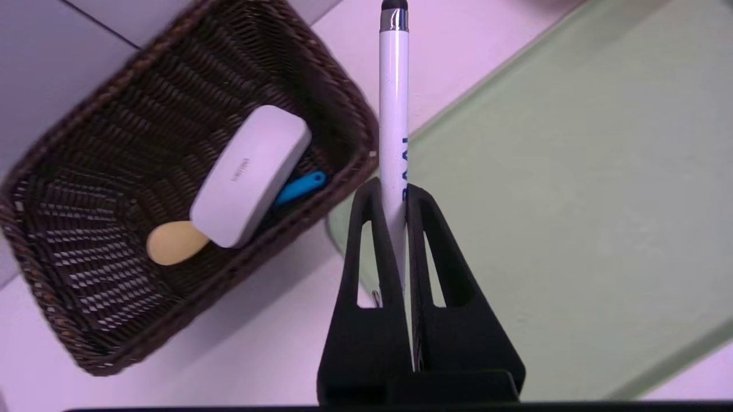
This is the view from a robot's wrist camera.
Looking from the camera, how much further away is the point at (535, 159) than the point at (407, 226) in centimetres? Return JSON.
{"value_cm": 21.8}
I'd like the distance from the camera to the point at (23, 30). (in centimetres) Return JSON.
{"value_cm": 24.2}
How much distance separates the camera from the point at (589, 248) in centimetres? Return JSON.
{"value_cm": 29.4}
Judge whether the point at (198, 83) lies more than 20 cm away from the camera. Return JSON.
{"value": true}
